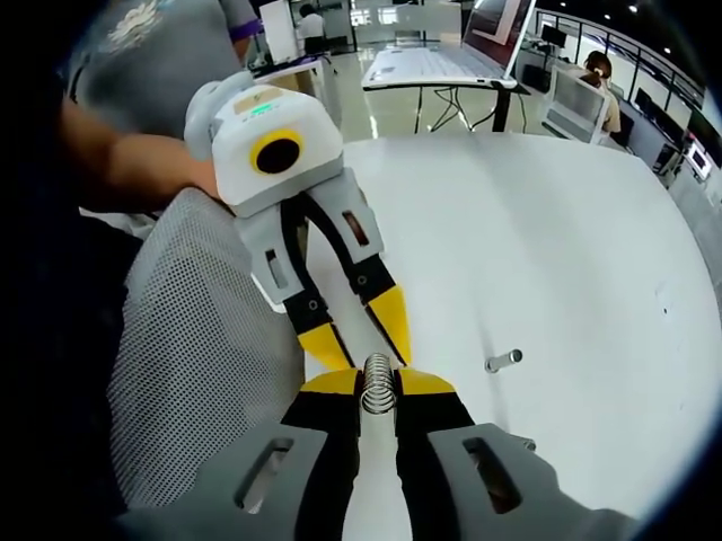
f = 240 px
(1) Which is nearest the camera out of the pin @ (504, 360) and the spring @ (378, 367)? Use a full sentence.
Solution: Comparing the pin @ (504, 360) and the spring @ (378, 367), the smaller distance from the camera belongs to the spring.
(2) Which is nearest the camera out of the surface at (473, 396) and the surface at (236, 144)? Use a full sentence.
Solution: Comparing the surface at (473, 396) and the surface at (236, 144), the smaller distance from the camera belongs to the surface at (236, 144).
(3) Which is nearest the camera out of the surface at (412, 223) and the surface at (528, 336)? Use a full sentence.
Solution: Comparing the surface at (412, 223) and the surface at (528, 336), the smaller distance from the camera belongs to the surface at (528, 336).
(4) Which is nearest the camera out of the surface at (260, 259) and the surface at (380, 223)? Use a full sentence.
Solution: Comparing the surface at (260, 259) and the surface at (380, 223), the smaller distance from the camera belongs to the surface at (260, 259).
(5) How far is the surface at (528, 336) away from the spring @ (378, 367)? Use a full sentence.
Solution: Between the surface at (528, 336) and the spring @ (378, 367), the distance is 0.190 metres.
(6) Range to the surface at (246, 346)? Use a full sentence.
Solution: The surface at (246, 346) appears at a camera distance of 0.203 metres.
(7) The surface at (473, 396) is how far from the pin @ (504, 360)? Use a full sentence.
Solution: Measured in 3D, the distance from the pin @ (504, 360) to the surface at (473, 396) is 0.055 metres.
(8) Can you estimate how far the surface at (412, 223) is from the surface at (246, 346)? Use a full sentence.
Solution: The Euclidean distance from the surface at (246, 346) to the surface at (412, 223) measures 0.245 metres.
